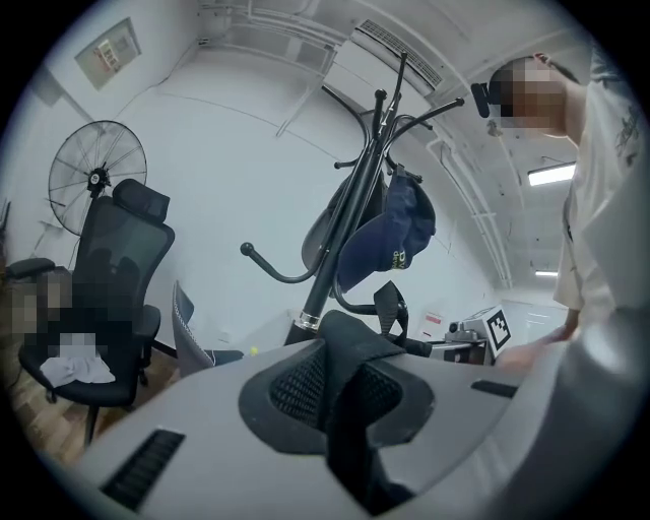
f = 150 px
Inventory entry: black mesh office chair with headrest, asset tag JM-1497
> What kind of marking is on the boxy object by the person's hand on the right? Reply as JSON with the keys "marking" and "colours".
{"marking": "square blocky tag pattern", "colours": ["black", "white"]}
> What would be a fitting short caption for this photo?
Coat stand in a white office
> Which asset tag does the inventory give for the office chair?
The office chair's asset tag is JM-1497.
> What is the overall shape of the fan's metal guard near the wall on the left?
The fan's guard is round.
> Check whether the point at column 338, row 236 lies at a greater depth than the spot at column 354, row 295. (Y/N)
N
